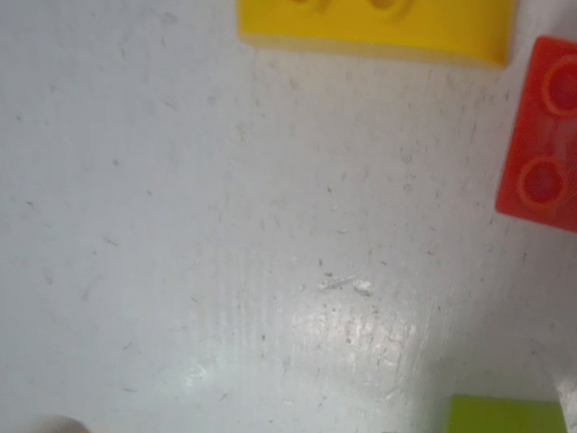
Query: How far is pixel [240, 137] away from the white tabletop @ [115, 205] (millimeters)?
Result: Measured in 3D, the distance from pixel [240, 137] to the white tabletop @ [115, 205] is 46 millimetres.
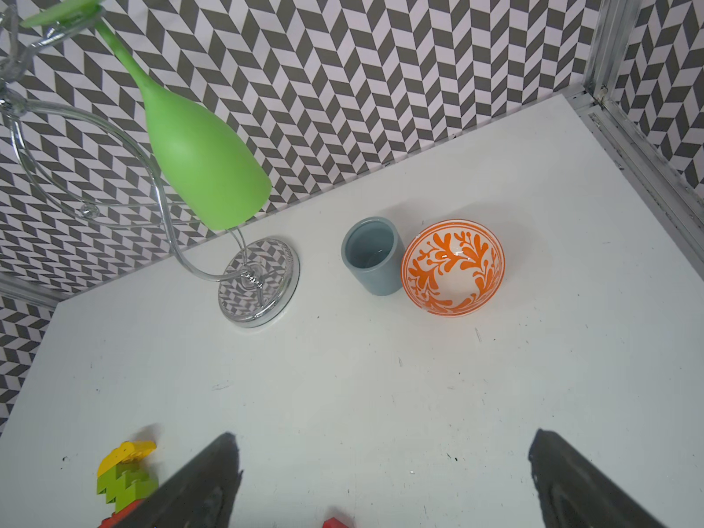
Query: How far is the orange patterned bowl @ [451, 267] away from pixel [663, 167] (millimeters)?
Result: Measured in 3D, the distance from the orange patterned bowl @ [451, 267] to pixel [663, 167] is 296 millimetres.
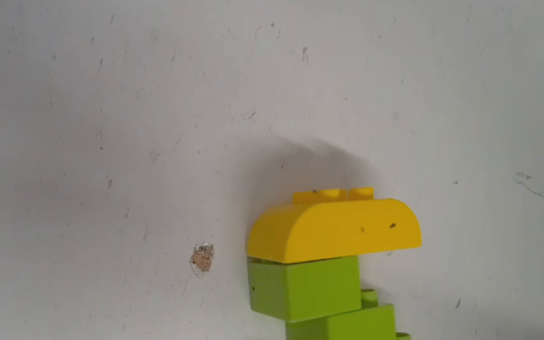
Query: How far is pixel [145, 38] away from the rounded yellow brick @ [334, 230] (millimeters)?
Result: Measured in 3D, the distance from pixel [145, 38] to the rounded yellow brick @ [334, 230] is 102 millimetres.
